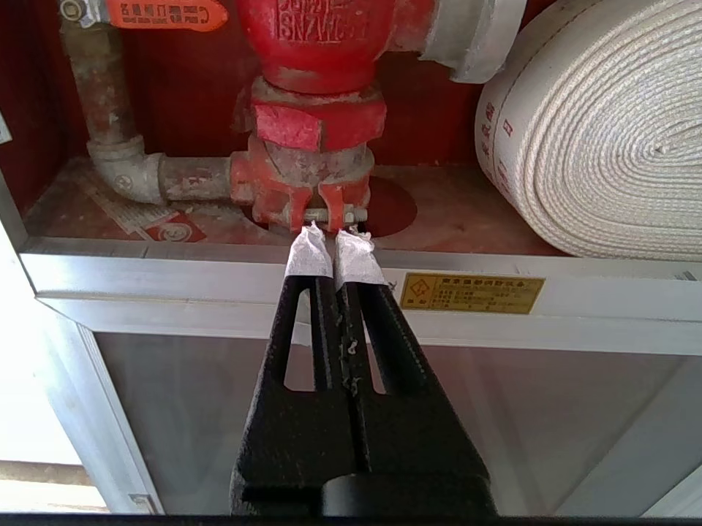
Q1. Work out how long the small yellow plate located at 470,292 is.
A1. 9.1cm

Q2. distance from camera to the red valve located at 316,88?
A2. 28.9cm

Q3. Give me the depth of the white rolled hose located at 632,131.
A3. 28.8cm

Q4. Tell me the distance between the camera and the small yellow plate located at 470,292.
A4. 32.3cm

